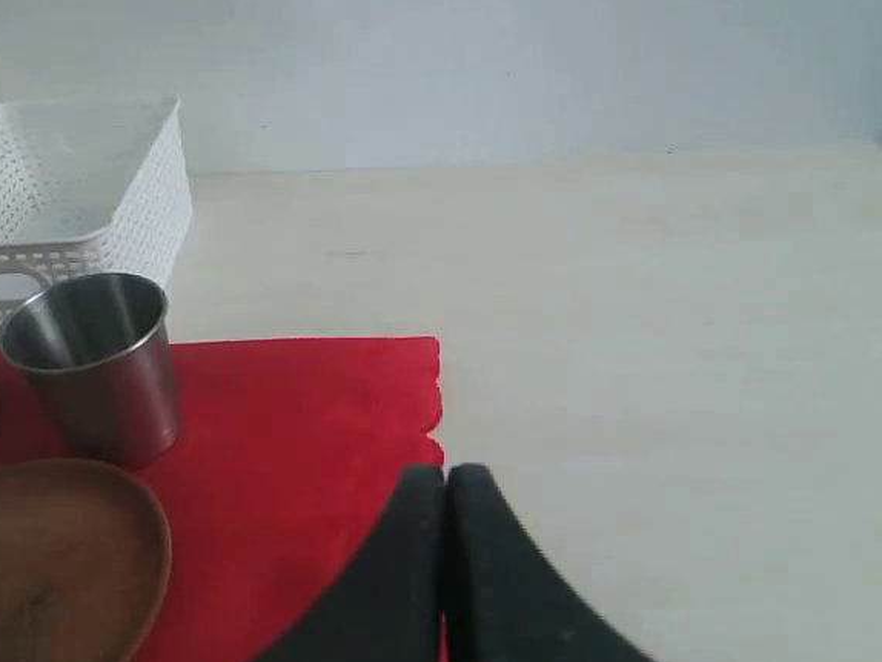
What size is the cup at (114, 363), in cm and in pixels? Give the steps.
True size ≈ 10.0 cm
Endpoints: (55, 286), (173, 441)
Apparent size = sqrt((173 - 55)^2 + (441 - 286)^2) = 195 px
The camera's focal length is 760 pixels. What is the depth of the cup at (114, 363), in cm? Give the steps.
Depth = focal length * true size / apparent size = 760 * 10.0 / 195 = 39.0 cm
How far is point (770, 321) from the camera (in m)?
0.483
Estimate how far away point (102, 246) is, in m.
0.427
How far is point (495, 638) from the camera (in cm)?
7.1
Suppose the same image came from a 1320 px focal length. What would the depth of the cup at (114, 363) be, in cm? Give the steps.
Depth = focal length * true size / apparent size = 1320 * 10.0 / 195 = 67.7 cm
